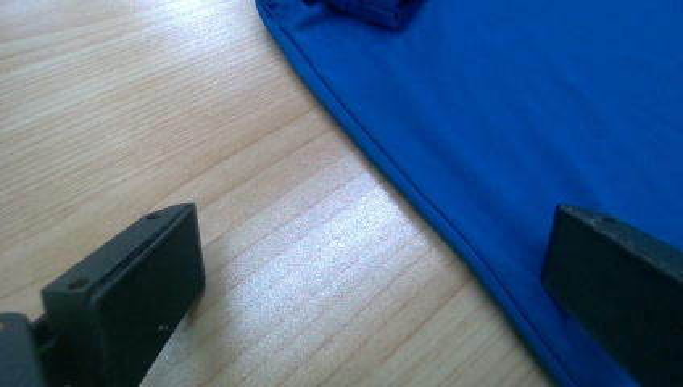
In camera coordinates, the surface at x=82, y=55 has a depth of 13.5 cm.
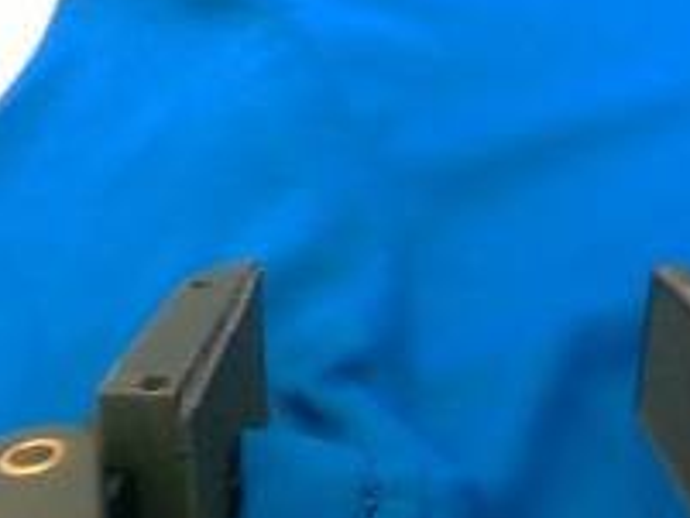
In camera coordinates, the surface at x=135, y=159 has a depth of 13.3 cm.
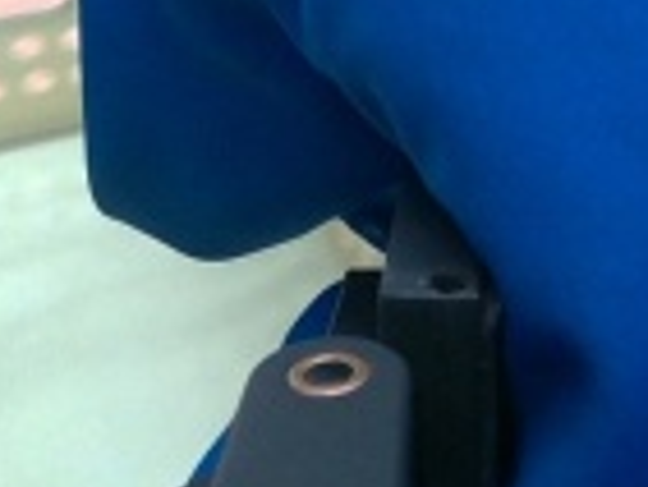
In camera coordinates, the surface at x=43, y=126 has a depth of 35.2 cm.
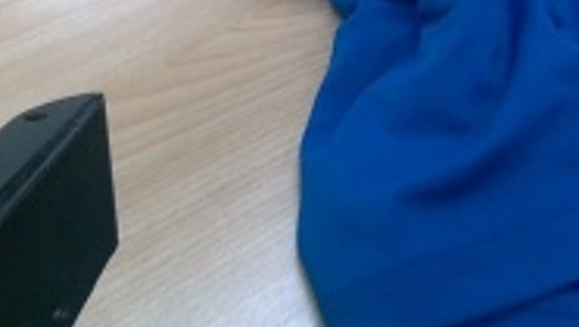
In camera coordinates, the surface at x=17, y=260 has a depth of 7.4 cm.
